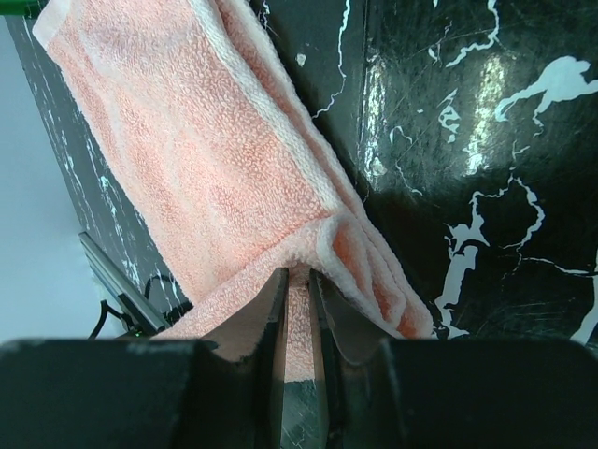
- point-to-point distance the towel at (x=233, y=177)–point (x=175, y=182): 6.0 cm
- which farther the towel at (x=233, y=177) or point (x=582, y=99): the towel at (x=233, y=177)
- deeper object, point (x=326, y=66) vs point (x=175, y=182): point (x=175, y=182)
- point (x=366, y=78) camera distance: 11.5 cm
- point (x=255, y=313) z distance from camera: 9.5 cm
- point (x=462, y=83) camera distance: 9.5 cm
